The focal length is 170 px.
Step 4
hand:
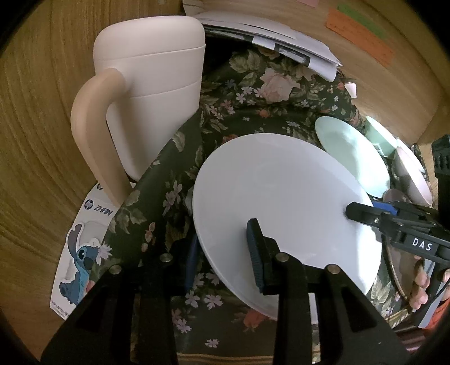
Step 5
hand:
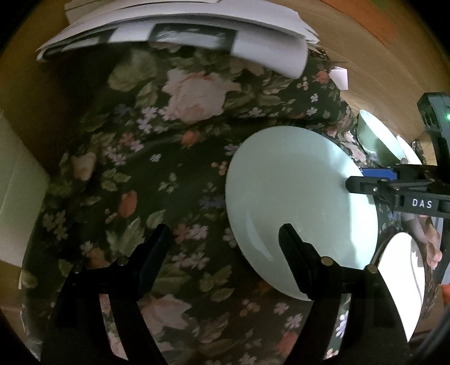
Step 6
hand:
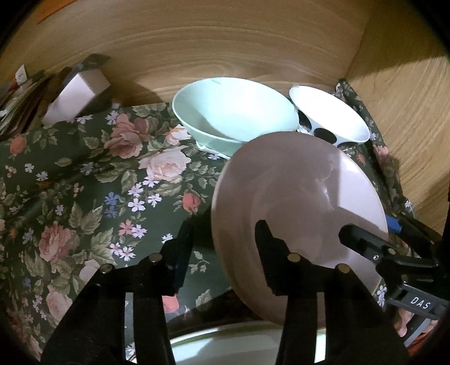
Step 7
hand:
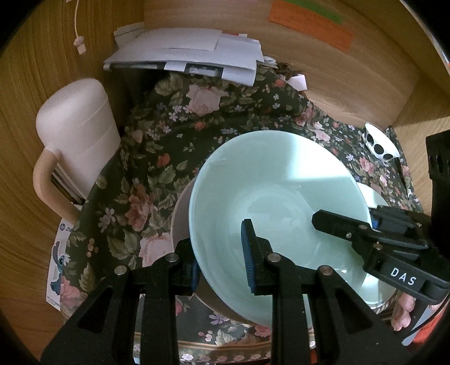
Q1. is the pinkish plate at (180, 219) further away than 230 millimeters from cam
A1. No.

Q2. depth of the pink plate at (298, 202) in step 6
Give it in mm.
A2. 154 millimeters.

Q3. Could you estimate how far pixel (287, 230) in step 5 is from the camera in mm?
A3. 105 millimeters.

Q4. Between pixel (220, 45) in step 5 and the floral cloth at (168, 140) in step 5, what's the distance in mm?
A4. 113 millimeters.

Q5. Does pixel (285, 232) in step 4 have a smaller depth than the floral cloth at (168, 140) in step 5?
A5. Yes.

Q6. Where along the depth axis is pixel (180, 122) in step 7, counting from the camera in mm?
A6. 262 millimeters.

